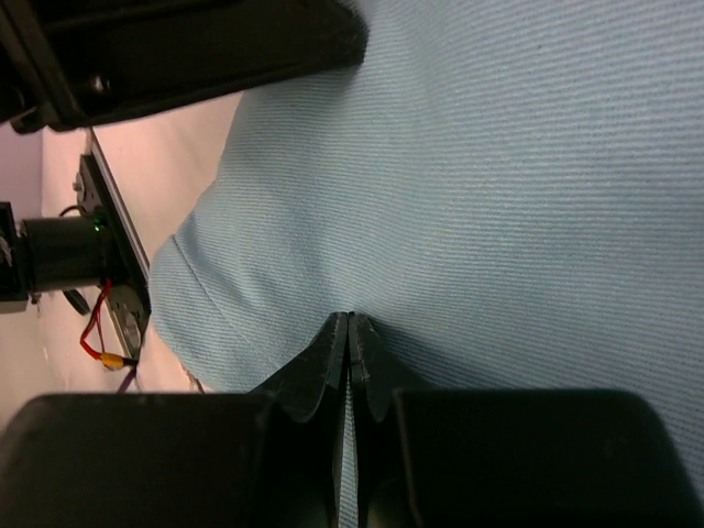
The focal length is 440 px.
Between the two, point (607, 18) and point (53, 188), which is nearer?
point (607, 18)

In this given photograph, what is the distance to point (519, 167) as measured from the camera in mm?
102

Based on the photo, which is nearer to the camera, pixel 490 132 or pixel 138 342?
pixel 490 132

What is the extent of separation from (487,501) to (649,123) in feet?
0.281

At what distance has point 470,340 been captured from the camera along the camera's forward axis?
0.118 metres

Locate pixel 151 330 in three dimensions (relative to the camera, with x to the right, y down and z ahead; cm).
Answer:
(-15.2, 5.3, 33.4)

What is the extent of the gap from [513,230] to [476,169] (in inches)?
0.70

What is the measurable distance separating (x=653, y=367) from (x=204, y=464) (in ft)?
0.311

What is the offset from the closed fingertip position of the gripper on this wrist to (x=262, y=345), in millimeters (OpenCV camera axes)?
(-35, 13, 25)

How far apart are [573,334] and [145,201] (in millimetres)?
298

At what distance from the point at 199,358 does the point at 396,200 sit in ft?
0.395

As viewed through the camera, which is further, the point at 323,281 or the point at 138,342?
the point at 138,342

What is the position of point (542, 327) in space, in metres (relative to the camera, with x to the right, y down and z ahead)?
(0.047, 0.016, 0.105)

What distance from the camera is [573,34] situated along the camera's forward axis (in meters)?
0.091

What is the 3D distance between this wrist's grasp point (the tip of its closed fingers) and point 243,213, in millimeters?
65

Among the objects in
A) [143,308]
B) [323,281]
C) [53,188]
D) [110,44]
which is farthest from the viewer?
[53,188]

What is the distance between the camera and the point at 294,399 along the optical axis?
0.246 feet

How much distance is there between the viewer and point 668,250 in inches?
3.35

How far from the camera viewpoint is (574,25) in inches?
3.55

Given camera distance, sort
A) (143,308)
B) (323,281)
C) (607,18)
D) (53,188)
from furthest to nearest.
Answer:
(53,188), (143,308), (323,281), (607,18)

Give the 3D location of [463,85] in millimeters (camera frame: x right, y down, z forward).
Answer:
(29, -44, 108)

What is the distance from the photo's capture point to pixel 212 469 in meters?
0.030

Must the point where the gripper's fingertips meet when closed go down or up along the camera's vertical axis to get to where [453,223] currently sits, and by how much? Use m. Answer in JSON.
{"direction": "up", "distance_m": 0.031}

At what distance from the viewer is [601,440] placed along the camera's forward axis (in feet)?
0.101

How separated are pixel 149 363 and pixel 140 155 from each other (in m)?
0.163

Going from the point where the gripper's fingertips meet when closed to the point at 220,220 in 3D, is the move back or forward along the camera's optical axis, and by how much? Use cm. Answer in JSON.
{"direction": "forward", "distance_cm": 3.9}

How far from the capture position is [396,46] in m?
0.124
